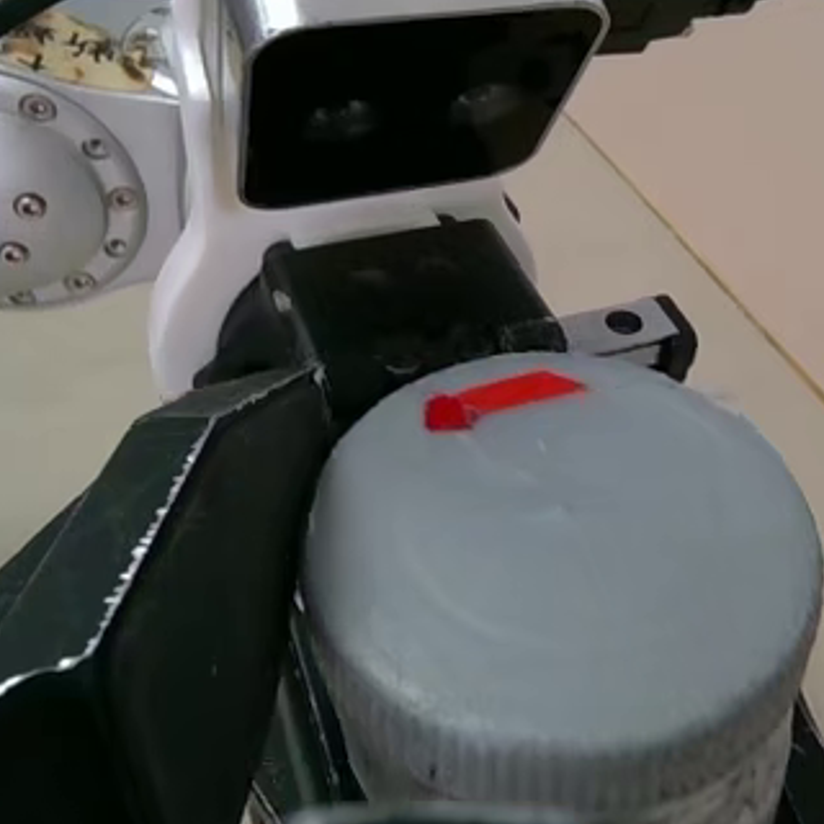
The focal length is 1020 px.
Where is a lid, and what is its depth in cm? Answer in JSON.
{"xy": [557, 562], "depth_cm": 8.3}
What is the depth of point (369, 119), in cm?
11.8
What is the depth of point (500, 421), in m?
0.098
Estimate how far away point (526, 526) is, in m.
0.086
